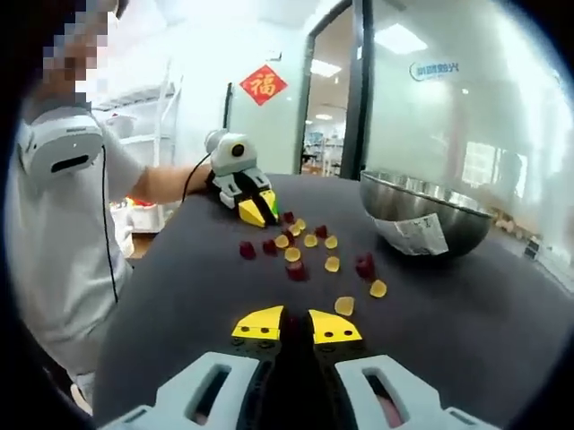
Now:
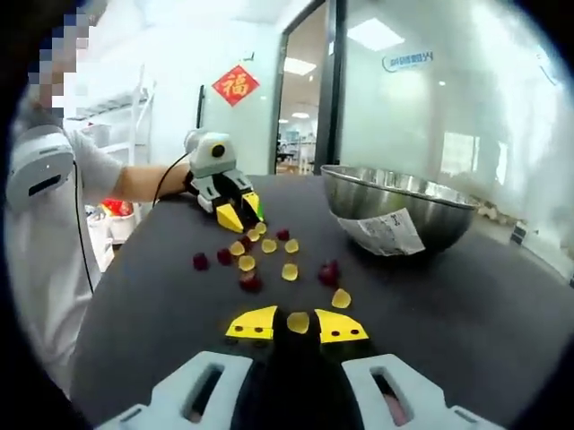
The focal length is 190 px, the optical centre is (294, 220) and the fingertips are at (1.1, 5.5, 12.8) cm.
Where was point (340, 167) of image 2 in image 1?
[375, 172]
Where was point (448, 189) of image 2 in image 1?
[470, 199]
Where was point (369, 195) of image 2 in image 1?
[404, 200]
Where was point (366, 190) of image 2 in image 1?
[401, 195]
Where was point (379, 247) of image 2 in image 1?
[409, 247]
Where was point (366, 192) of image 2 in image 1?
[401, 196]
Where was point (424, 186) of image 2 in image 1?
[449, 195]
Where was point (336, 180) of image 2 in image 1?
[376, 184]
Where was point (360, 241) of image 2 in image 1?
[391, 241]
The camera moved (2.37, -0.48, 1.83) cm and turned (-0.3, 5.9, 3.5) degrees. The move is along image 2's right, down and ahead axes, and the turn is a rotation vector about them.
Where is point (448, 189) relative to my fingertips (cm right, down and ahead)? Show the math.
Same point in image 1: (470, 199)
Lens distortion: too large to triangulate
Estimated depth ≈ 20.8 cm
Right of the camera ≈ 22.7 cm
Down from the camera ≈ -4.5 cm
From the fingertips = (right, down, depth) - fingertips = (22.7, -4.5, 20.8) - (1.1, 5.5, 12.8) = (21.6, -10.0, 8.0) cm
Between the fingers? no
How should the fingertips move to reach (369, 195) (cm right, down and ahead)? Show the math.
Same point in image 1: (404, 200)
Lens distortion: too large to triangulate
Estimated depth ≈ 14.5 cm
Right of the camera ≈ 6.1 cm
Down from the camera ≈ -2.0 cm
From the fingertips = (right, down, depth) - fingertips = (6.1, -2.0, 14.5) - (1.1, 5.5, 12.8) = (5.0, -7.5, 1.7) cm
Between the fingers? no
